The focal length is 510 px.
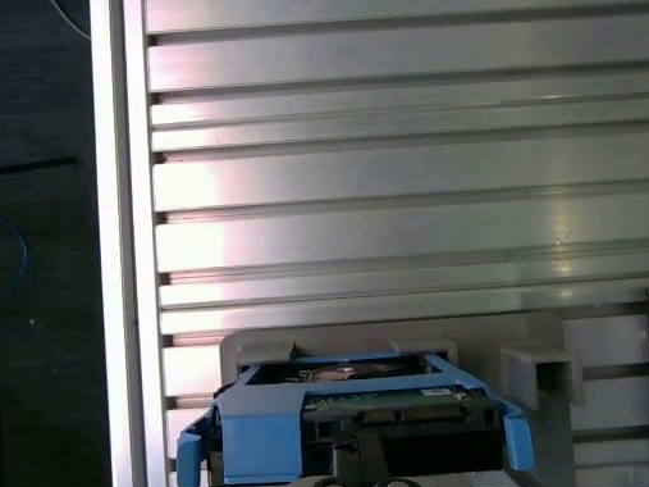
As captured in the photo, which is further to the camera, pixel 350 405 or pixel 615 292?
pixel 615 292

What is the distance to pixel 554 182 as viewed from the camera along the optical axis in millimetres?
330

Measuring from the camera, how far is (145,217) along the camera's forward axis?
330 mm

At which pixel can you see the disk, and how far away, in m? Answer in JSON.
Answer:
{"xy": [352, 401], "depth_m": 0.188}

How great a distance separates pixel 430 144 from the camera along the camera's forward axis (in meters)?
0.33

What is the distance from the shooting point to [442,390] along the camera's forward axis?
0.20 m

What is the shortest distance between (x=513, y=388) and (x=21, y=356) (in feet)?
3.82

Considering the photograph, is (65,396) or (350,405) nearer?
(350,405)

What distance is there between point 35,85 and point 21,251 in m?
0.39

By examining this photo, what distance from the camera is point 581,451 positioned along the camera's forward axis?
31.9 centimetres

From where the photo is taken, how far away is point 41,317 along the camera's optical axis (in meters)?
1.14

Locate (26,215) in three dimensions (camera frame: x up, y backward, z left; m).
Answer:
(0.063, -1.156, 0.684)

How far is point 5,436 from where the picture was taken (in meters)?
1.12

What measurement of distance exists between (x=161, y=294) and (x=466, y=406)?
22.0cm

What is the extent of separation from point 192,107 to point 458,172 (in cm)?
18.0

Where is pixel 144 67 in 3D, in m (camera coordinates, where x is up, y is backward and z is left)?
(0.116, -0.335, 0.119)

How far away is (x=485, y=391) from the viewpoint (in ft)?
0.63

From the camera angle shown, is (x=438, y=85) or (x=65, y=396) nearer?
(x=438, y=85)
